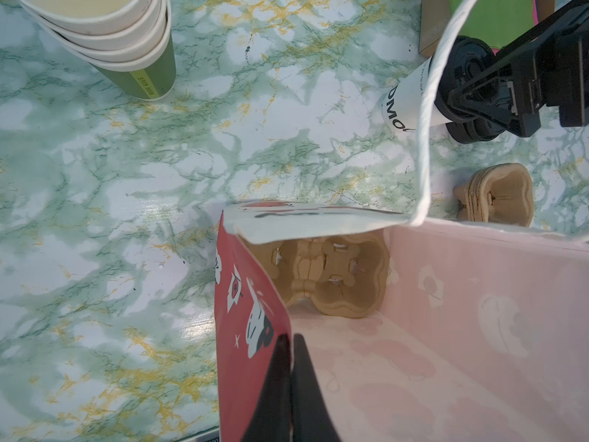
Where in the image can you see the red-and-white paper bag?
(493,306)

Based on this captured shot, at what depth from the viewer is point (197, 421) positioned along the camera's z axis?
329 mm

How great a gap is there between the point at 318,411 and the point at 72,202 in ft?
1.087

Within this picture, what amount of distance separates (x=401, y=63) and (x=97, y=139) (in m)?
0.430

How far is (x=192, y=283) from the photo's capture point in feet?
1.027

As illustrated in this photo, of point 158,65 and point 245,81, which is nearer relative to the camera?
point 158,65

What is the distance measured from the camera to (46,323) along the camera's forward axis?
27.0 centimetres

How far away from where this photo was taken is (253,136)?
12.62 inches

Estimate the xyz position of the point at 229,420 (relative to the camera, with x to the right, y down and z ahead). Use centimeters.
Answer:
(-3.0, 8.4, 11.8)

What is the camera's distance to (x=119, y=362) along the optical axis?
0.970 feet

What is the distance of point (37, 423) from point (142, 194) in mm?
255

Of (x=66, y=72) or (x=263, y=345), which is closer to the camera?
(x=263, y=345)

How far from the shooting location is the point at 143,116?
0.920ft

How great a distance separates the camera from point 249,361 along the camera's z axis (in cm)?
10.7

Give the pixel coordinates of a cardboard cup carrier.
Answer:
(333, 275)

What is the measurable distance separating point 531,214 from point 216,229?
468 mm

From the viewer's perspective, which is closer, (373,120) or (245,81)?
(245,81)

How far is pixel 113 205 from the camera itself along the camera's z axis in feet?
0.917

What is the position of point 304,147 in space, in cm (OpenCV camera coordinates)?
(1.5, -9.8, 34.3)

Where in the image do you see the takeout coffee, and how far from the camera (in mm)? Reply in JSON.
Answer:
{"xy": [402, 102], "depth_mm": 324}
